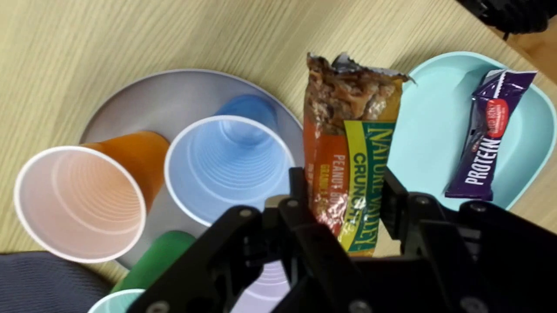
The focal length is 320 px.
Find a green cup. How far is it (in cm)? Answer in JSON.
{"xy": [158, 257], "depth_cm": 32.9}
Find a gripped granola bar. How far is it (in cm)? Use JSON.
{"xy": [348, 147], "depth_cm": 13.3}
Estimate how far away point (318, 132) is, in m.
0.136
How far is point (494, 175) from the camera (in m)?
0.367
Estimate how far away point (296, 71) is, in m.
0.323
